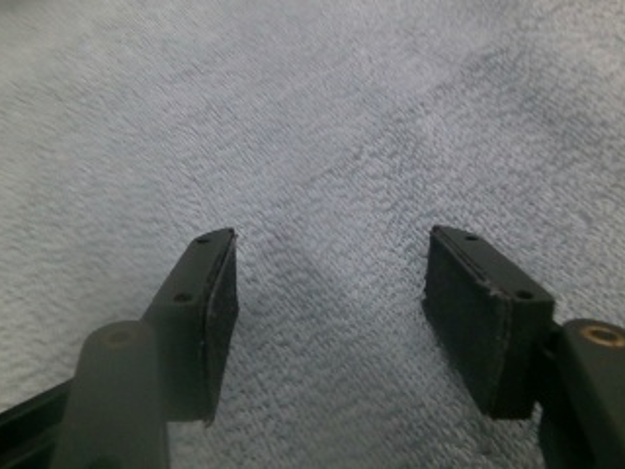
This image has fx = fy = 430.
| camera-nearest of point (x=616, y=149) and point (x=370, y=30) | point (x=616, y=149) |
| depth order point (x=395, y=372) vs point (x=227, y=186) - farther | point (x=227, y=186) |
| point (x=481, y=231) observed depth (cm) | 13.7 |
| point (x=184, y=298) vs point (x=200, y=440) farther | point (x=200, y=440) |
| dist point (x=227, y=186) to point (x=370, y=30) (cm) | 8.9 |
